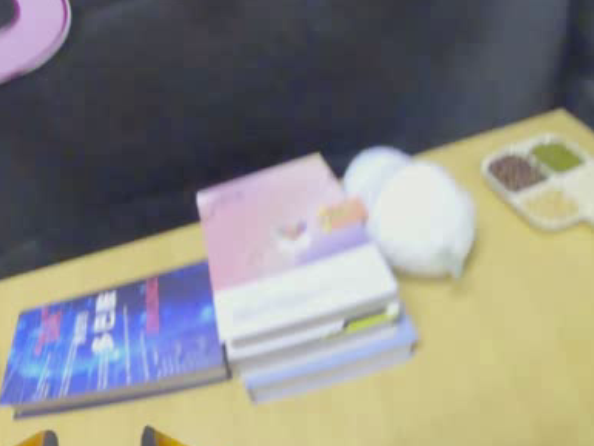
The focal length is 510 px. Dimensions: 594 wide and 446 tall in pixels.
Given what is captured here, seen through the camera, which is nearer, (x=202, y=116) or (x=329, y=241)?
(x=329, y=241)

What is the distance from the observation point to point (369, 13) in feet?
2.05

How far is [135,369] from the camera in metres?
0.47

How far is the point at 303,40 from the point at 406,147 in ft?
0.81

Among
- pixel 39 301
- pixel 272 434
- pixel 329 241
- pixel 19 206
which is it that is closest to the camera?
pixel 272 434

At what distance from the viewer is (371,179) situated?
571 mm

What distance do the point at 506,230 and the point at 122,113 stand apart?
0.54 metres

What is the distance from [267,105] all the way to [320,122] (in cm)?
8.2

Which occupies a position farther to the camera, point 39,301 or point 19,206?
point 19,206

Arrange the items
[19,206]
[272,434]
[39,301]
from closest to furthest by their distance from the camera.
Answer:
[272,434]
[39,301]
[19,206]

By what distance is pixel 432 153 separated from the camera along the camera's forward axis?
74.1cm

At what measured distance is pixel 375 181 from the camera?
56.2 centimetres

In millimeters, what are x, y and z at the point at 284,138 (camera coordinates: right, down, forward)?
(-13, -140, 734)

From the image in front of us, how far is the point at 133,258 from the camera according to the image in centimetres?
68.1

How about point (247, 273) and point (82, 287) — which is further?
point (82, 287)

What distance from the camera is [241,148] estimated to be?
0.74m

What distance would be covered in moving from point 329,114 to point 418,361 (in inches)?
16.23

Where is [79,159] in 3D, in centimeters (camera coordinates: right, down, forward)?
(-32.0, -11.3, 70.3)

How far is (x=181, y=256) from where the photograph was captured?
0.66m

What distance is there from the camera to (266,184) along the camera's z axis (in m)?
0.62

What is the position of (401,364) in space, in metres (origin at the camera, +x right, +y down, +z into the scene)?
(0.110, 0.150, 0.471)

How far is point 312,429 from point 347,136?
1.569 ft

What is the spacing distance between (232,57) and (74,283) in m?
0.42
